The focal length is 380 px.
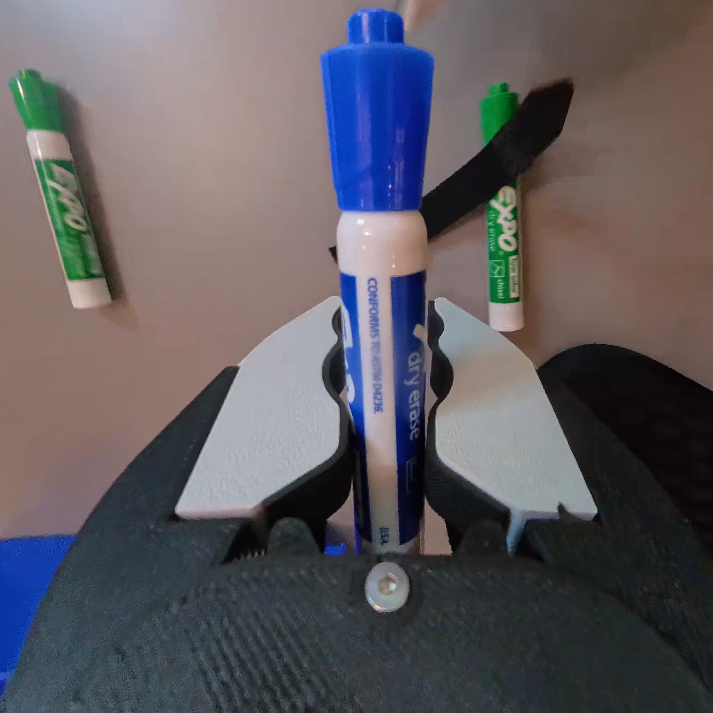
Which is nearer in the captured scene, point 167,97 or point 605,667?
point 605,667

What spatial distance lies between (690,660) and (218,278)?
23.8 cm

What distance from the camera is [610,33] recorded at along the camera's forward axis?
0.522ft

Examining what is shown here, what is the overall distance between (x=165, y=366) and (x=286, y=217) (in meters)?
0.13

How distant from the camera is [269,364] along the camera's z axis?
3.85 inches

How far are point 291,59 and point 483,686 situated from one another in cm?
23.9

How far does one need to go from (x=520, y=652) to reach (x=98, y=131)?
0.28m

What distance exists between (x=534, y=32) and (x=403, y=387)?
7.91 inches

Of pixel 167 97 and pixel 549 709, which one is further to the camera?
pixel 167 97

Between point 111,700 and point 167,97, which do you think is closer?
point 111,700

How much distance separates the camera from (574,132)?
17.6 centimetres

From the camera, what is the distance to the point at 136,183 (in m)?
0.22

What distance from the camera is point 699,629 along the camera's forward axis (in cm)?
4.9

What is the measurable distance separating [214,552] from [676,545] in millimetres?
71

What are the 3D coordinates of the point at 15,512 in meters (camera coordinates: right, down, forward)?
(-0.253, 0.114, 0.318)

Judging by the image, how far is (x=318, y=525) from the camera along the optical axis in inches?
3.12

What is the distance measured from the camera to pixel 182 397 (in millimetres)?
264

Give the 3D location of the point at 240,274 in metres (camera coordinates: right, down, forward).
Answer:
(-0.068, -0.051, 0.229)

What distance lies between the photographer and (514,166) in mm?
173

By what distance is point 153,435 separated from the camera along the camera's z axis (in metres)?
0.28

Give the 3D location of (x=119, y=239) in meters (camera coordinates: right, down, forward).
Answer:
(-0.138, -0.071, 0.231)
